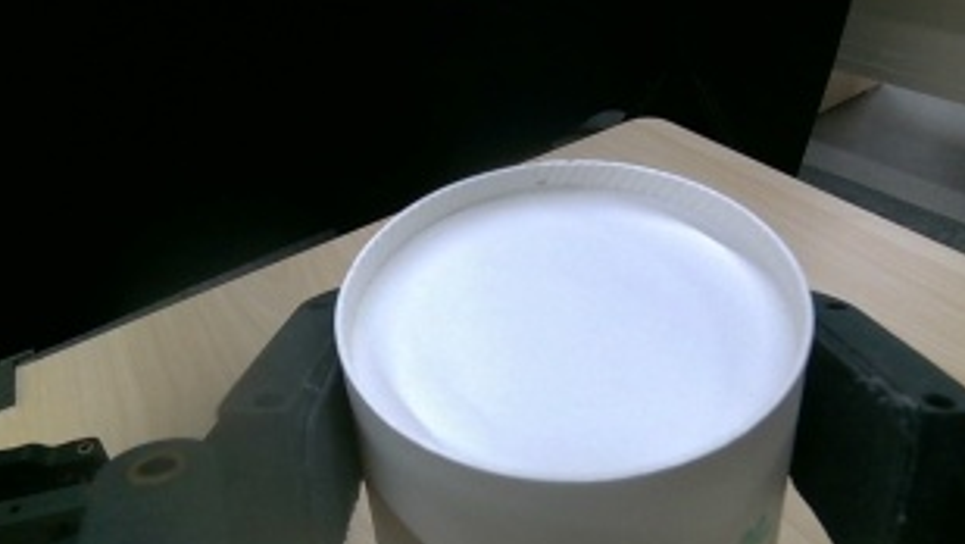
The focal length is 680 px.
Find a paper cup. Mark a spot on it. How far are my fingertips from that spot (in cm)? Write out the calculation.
Where the fingertips would meet: pixel (561, 329), depth ≈ 11.2 cm
Paper cup: pixel (576, 304), depth ≈ 8.6 cm
Forward = object depth − fingertip depth = 8.6 − 11.2 = -2.6 cm
Right of the fingertips ≈ 0.0 cm
Down from the fingertips ≈ -0.5 cm
Straight-line distance = √(forward² + right² + down²) = √((-2.6)² + 0.0² + (-0.5)²) = 2.6 cm
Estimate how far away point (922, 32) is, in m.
1.360
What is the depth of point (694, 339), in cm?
8.1
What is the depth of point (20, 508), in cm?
21.1
